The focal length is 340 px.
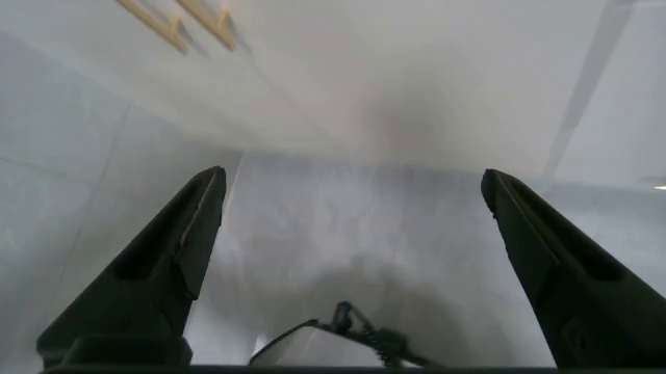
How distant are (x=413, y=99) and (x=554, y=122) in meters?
0.17

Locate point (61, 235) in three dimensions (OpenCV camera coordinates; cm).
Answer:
(-56.0, 10.0, 70.5)

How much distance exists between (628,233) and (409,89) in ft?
1.81

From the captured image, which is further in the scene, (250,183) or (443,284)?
(250,183)

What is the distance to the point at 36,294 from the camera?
68.8 centimetres

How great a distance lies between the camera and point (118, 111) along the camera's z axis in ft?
2.45

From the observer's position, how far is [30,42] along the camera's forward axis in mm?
573

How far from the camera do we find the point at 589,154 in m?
0.45

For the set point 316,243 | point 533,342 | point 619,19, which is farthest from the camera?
point 316,243

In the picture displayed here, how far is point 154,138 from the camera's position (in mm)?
830

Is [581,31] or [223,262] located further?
[223,262]

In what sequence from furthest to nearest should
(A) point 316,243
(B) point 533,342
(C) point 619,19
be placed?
(A) point 316,243 > (B) point 533,342 > (C) point 619,19

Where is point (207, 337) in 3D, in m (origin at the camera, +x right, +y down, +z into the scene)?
(-0.381, 0.461, 1.047)

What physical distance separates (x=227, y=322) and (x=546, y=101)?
3.240 ft

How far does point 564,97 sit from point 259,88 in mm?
386

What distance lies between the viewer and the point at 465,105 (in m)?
0.41

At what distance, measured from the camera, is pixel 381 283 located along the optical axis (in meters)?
0.82

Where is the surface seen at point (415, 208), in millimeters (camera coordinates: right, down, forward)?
(205, 52, 836)

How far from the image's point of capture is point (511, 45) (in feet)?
1.00

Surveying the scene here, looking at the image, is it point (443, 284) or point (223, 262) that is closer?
point (443, 284)

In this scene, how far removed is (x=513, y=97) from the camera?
1.227 ft

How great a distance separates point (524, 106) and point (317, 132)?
335 mm

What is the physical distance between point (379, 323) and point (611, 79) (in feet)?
2.20
